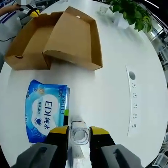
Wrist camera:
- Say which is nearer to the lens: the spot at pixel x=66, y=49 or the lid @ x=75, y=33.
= spot at pixel x=66, y=49
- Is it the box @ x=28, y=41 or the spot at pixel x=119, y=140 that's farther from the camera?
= box @ x=28, y=41
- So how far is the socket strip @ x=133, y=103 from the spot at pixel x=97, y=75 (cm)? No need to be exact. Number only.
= 19
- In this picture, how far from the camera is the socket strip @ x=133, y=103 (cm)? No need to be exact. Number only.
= 26
